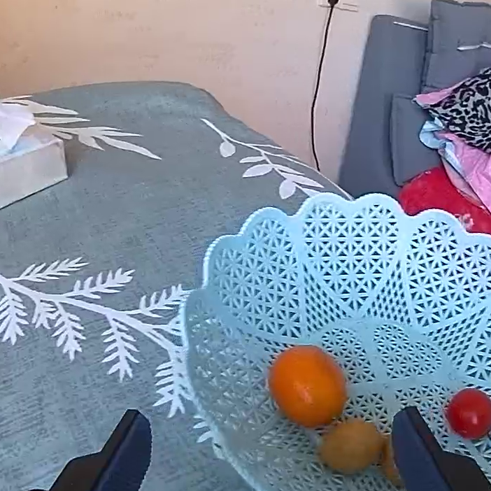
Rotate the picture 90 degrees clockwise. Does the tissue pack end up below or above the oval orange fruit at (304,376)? above
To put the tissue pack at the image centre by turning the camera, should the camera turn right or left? left
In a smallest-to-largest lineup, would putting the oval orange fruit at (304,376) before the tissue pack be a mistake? no
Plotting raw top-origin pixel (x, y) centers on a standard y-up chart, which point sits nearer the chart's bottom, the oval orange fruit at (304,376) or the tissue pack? the tissue pack
